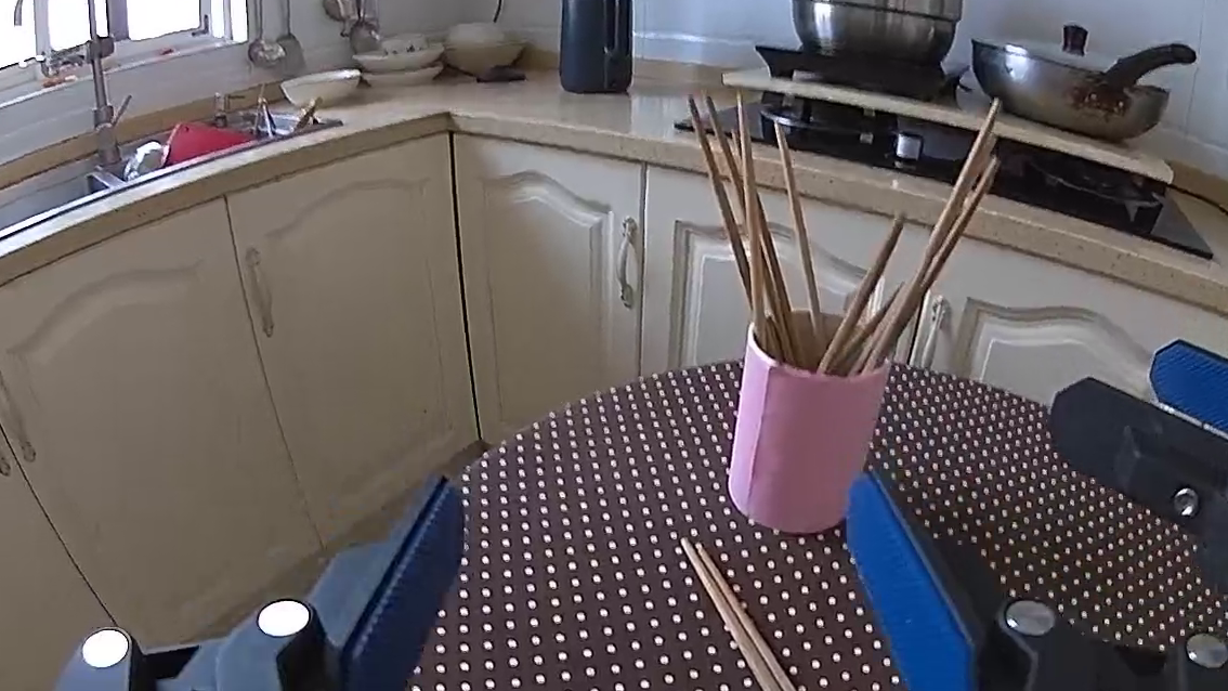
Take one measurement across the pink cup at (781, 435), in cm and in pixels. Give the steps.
Actual size ≈ 7.6 cm
Opposite edges: (735, 424), (867, 457)
Size in pixels = √((867 − 735)² + (457 − 424)²) = 136 px
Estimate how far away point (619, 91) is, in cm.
122.1
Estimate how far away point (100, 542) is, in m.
0.660
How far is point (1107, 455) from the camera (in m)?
0.105
